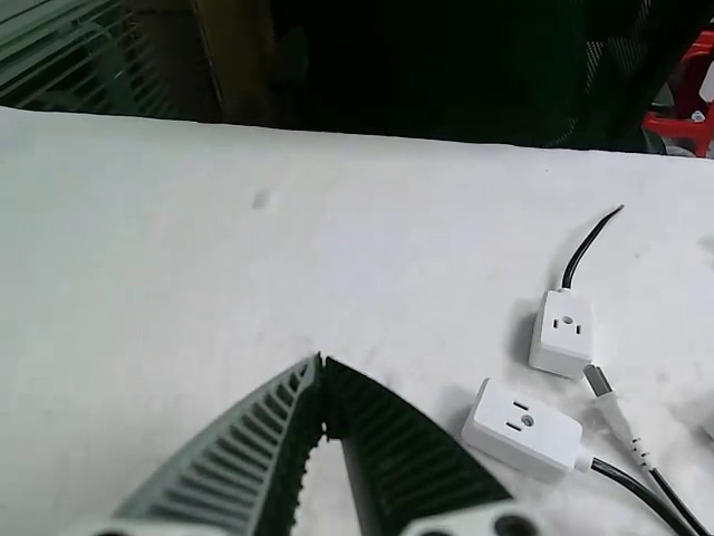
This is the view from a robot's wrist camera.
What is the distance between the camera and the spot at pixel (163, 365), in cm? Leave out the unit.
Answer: 28.0
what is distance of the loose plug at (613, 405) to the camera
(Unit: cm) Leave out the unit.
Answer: 24.5
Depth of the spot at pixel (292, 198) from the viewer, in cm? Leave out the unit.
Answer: 39.6
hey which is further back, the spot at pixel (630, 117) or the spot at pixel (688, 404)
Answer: spot at pixel (630, 117)
